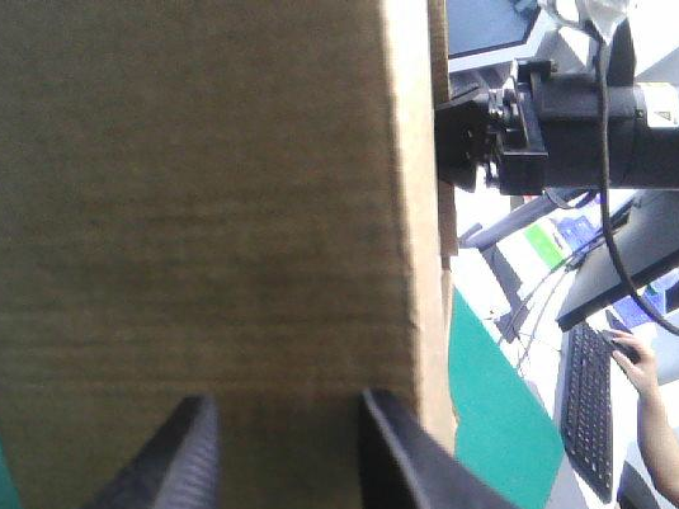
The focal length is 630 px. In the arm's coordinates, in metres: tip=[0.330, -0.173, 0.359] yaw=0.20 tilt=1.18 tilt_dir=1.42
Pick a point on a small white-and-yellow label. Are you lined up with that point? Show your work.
Small white-and-yellow label: pixel (663, 108)
Where the gripper would land if it went straight down: (290, 438)
Gap right in the image ≈ 0.223 m
Gap up in the image ≈ 0.233 m
Image right, in the arm's axes = (cos(yaw), sin(yaw)) = (cos(0.20), sin(0.20)) = (0.980, 0.199)
Image up, in the arm's axes = (-sin(yaw), cos(yaw)) = (-0.199, 0.980)
Move = gap right × image right + gap up × image up = 0.223 × (0.980, 0.199) + 0.233 × (-0.199, 0.980) = (0.172, 0.273) m
Goal = tip + move = (0.330, -0.173) + (0.172, 0.273) = (0.502, 0.100) m
Length of the move = √(0.172² + 0.273²) = 0.323 m
Lined up (within 0.02 m)? 0.323 ≥ 0.02, so no
